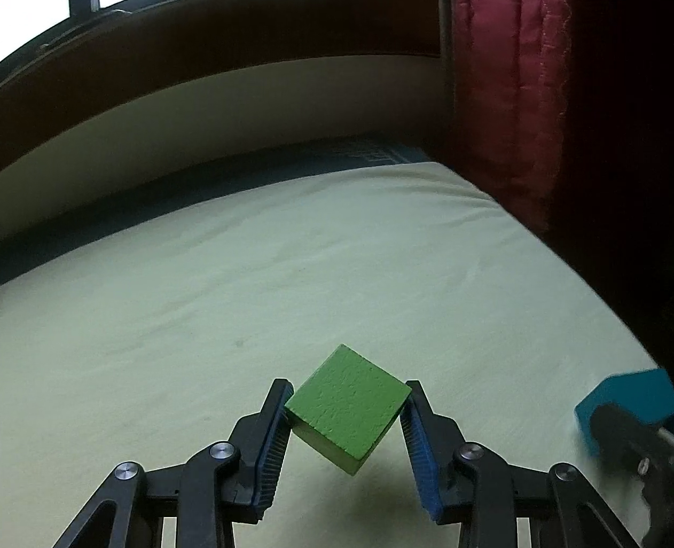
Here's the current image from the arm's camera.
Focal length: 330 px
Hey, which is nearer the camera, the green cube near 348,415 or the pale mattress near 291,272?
It's the green cube.
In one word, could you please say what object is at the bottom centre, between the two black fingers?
Cube
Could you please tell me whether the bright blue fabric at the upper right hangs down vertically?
It does, but it's red.
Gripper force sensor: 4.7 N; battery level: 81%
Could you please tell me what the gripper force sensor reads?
The gripper force sensor reads 4.7 N.
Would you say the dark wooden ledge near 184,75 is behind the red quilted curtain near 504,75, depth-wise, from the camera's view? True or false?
true
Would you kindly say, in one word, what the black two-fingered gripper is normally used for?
Grasping
